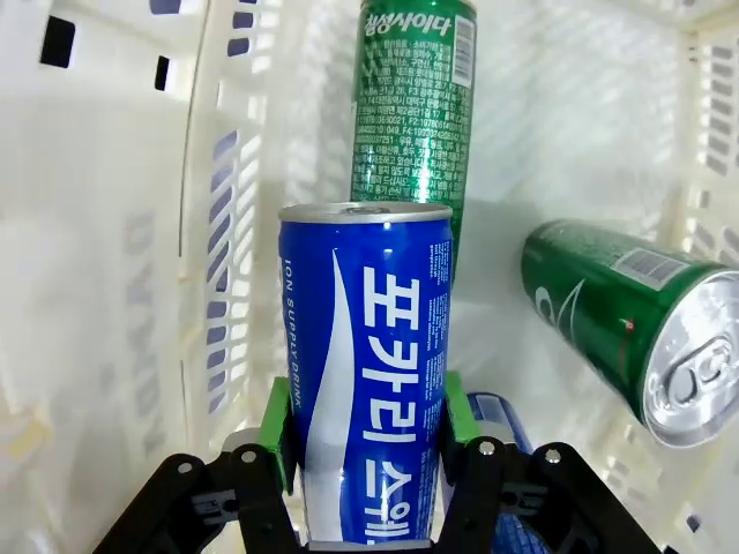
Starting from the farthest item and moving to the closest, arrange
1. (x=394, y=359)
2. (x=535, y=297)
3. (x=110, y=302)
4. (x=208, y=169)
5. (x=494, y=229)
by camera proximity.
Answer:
(x=494, y=229) > (x=535, y=297) > (x=208, y=169) > (x=394, y=359) > (x=110, y=302)

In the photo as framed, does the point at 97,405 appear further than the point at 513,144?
No

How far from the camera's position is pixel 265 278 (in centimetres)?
21.8

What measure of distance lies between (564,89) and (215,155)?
17.3 centimetres

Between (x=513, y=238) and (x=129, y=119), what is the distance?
184 mm

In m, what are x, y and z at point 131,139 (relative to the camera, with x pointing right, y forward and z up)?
(-0.057, 0.085, 0.035)

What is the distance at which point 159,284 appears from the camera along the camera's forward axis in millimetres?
113

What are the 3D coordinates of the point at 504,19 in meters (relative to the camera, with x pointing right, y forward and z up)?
(0.069, 0.178, 0.136)

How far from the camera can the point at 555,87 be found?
0.19m

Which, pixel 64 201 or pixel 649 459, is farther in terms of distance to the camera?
pixel 649 459

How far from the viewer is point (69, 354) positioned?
72 mm

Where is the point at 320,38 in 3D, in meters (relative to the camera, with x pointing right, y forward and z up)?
(-0.024, 0.186, 0.124)

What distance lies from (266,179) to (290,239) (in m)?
0.11

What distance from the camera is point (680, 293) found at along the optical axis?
8.4 cm

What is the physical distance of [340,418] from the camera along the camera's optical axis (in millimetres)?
113

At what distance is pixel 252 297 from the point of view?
0.22 meters

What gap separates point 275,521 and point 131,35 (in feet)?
0.37

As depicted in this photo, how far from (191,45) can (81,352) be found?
9.0 cm

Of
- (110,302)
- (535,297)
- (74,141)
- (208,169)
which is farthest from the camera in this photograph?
(535,297)

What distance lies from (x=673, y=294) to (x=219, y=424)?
7.39 inches

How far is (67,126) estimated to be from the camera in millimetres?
61

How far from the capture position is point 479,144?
0.20 m

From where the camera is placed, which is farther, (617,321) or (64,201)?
(617,321)
